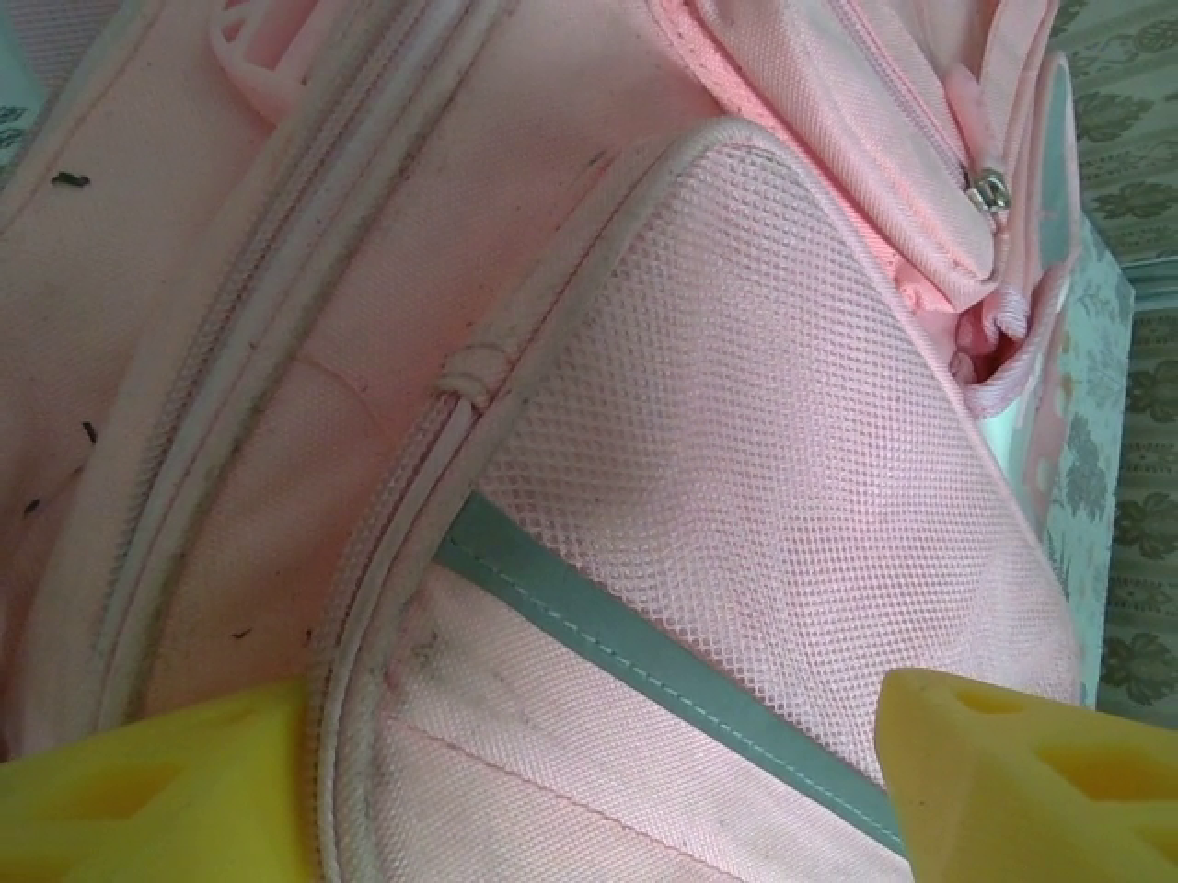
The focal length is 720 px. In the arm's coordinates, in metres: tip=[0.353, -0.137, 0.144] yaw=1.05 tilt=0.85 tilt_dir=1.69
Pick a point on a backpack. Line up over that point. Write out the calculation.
Backpack: at (505, 368)
Going straight down, the gripper lands at: (587, 696)
Offset right in the image ≈ -0.013 m
Offset up in the image ≈ 0.043 m
Image right, in the arm's axes = (cos(yaw), sin(yaw)) = (cos(1.05), sin(1.05)) = (0.498, 0.867)
Image up, in the arm's axes = (-sin(yaw), cos(yaw)) = (-0.867, 0.498)
Move = offset right · image right + offset up · image up = -0.013 · (0.498, 0.867) + 0.043 · (-0.867, 0.498) = (-0.044, 0.010) m
Goal = tip + move = (0.353, -0.137) + (-0.044, 0.010) = (0.309, -0.127) m
Distance to move = √((-0.044)² + 0.010²) = 0.045 m
Lined up before moving (within 0.02 m)? 0.045 ≥ 0.02, so no
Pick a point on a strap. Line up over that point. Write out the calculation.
Strap: at (485, 550)
Going straight down, the gripper lands at: (587, 696)
Offset right in the image ≈ -0.017 m
Offset up in the image ≈ 0.021 m
Image right, in the arm's axes = (cos(yaw), sin(yaw)) = (cos(1.05), sin(1.05)) = (0.498, 0.867)
Image up, in the arm's axes = (-sin(yaw), cos(yaw)) = (-0.867, 0.498)
Move = offset right · image right + offset up · image up = -0.017 · (0.498, 0.867) + 0.021 · (-0.867, 0.498) = (-0.027, -0.004) m
Goal = tip + move = (0.353, -0.137) + (-0.027, -0.004) = (0.326, -0.141) m
Distance to move = √((-0.027)² + (-0.004)²) = 0.027 m
Lined up before moving (within 0.02 m)? 0.027 ≥ 0.02, so no
